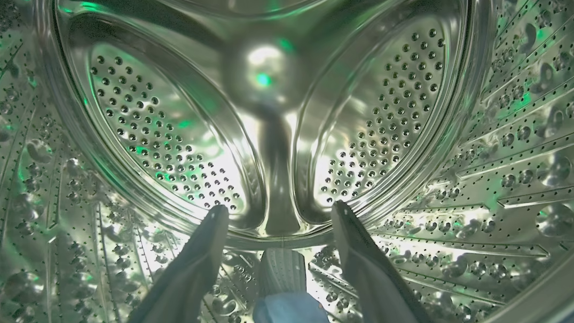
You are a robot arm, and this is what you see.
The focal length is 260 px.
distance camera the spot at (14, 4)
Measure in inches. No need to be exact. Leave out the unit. 9
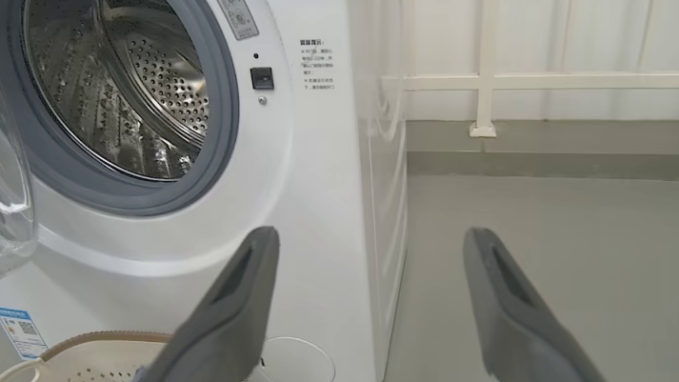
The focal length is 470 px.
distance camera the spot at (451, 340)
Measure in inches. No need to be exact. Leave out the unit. 30
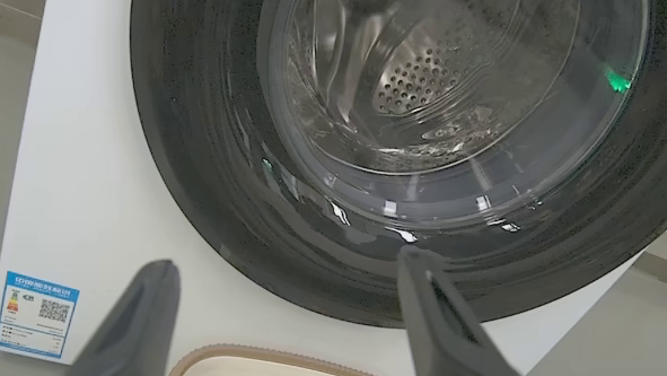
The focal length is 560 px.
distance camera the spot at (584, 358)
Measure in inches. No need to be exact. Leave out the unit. 44
